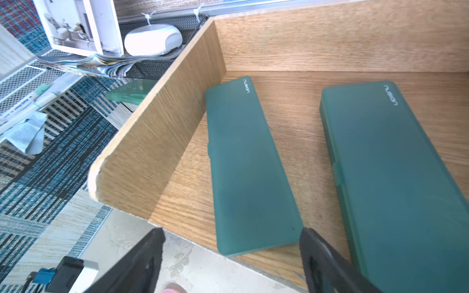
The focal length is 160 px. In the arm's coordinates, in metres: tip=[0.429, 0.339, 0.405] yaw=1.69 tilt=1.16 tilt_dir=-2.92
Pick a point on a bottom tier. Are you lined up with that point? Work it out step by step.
Bottom tier: pixel (292, 107)
Where the gripper would land if lowered straight down: (243, 251)
Gap right in the image ≈ 0.069 m
Gap up in the image ≈ 0.156 m
Image right, in the arm's axes = (cos(yaw), sin(yaw)) = (cos(1.69), sin(1.69)) = (-0.119, 0.993)
Image up, in the arm's axes = (-sin(yaw), cos(yaw)) = (-0.993, -0.119)
Move = gap right × image right + gap up × image up = 0.069 × (-0.119, 0.993) + 0.156 × (-0.993, -0.119) = (-0.163, 0.050) m
New position = tip + move = (0.429, 0.339) + (-0.163, 0.050) = (0.266, 0.389) m
Length of the move = √((-0.163)² + 0.050²) = 0.170 m
Lined up (within 0.02 m)? 0.170 ≥ 0.02, so no
